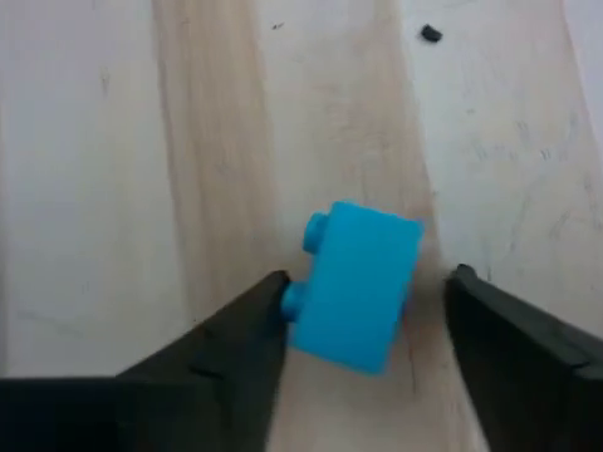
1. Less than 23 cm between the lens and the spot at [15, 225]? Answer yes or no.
Yes.
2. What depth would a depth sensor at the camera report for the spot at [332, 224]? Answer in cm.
8.4 cm.
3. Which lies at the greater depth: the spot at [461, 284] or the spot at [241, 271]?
The spot at [241, 271].
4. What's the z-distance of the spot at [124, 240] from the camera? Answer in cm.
13.0 cm.
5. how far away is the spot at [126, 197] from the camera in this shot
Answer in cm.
13.2 cm.
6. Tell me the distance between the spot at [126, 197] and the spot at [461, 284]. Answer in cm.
10.2 cm.
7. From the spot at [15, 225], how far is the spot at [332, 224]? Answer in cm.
11.3 cm.
